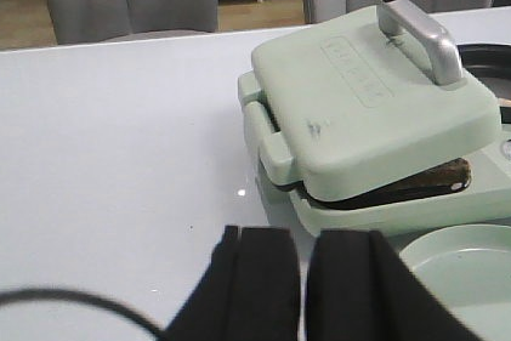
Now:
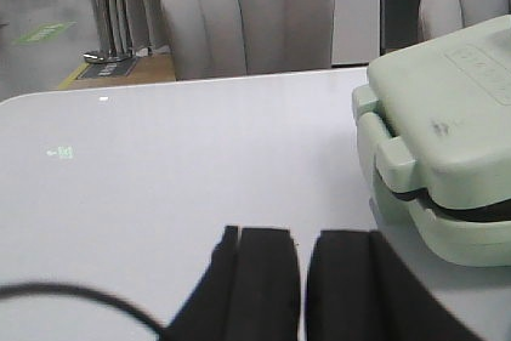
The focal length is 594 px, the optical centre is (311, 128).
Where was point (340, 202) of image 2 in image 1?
[229, 180]
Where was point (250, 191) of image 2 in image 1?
[144, 172]
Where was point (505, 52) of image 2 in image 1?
[370, 49]
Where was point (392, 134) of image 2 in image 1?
[274, 125]
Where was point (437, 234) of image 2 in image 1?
[312, 220]
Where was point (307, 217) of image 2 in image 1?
[198, 199]
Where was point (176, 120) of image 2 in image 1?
[63, 94]
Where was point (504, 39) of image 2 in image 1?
[370, 34]
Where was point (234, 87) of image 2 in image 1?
[120, 54]
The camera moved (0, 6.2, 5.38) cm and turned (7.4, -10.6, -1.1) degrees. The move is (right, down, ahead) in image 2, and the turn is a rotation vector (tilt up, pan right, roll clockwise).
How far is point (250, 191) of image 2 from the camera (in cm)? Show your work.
Match in image 1: (144, 172)
Lens distortion: small
Corrected for the turn = (144, 172) rotated by (-7.4, 10.6, 1.1) degrees = (255, 246)
Disparity in y = 246 - 191 = 55 px
Pixels from centre = 246 - 128 = 118 px
Depth = (focal length × move down - pixels from centre × move ahead) / disparity = (594 × 6.2 - 118 × 5.38) / 55 = (3682.8 - 634.84) / 55 = 3047.96 / 55 = 55.4 cm
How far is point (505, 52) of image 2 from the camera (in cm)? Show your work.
Match in image 1: (370, 49)
Lens distortion: small
Corrected for the turn = (370, 49) rotated by (-7.4, 10.6, 1.1) degrees = (484, 127)
Disparity in y = 127 - 52 = 75 px
Pixels from centre = 127 - 128 = -1 px
Depth = (focal length × move down - pixels from centre × move ahead) / disparity = (594 × 6.2 - (-1) × 5.38) / 75 = (3682.8 - (-5.38)) / 75 = 3688.18 / 75 = 49.2 cm
